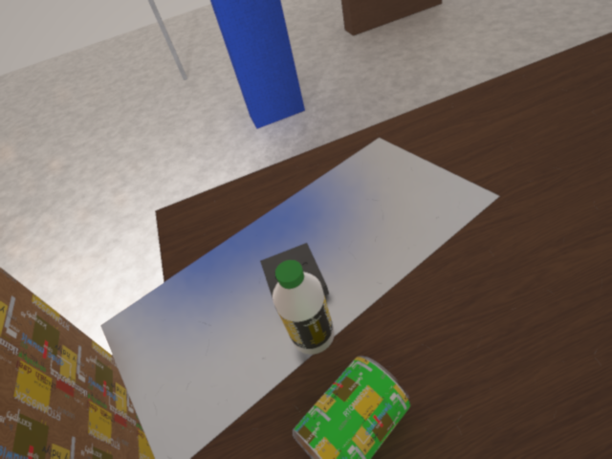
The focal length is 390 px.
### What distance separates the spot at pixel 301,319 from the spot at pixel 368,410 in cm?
11.7

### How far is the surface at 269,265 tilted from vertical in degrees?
90

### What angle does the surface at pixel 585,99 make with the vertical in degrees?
90

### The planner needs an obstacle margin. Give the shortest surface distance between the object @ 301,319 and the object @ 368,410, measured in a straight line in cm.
5.3

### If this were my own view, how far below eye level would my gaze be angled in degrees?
46

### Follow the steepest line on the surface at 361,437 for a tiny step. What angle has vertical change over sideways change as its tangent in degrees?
44

